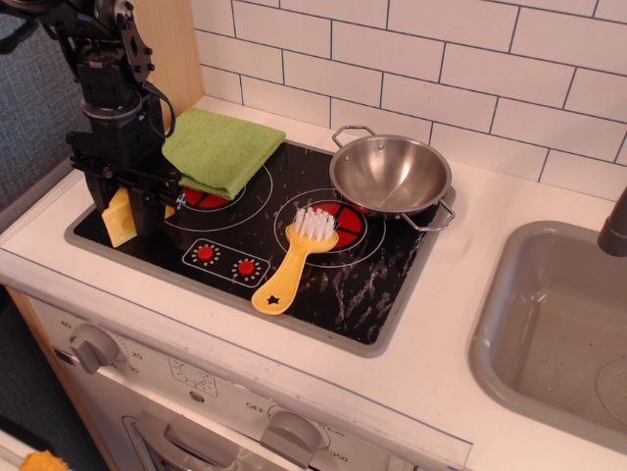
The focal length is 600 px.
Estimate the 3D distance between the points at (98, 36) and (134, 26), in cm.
2.8
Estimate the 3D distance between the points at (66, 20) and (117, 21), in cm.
3.5
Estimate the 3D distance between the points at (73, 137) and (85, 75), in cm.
8.1
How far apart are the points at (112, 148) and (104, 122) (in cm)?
2.9
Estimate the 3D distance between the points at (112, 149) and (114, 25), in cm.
9.7
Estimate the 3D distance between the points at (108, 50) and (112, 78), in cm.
2.1
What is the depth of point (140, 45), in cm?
39.3
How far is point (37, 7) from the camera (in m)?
0.290
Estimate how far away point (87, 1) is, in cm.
33.1
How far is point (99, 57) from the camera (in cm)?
38.3
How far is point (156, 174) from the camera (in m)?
0.425
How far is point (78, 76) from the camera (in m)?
0.398
